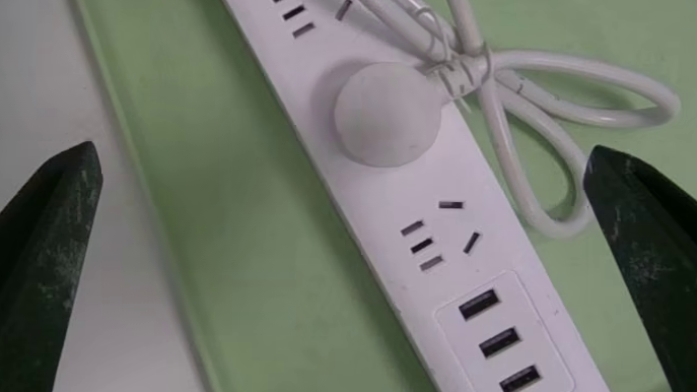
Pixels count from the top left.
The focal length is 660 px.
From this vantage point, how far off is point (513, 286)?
Approximately 21.1 centimetres.
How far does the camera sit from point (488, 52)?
Approximately 19.9 centimetres.
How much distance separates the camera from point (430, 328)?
Approximately 21.0 centimetres.
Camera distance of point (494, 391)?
Approximately 21.2 centimetres.
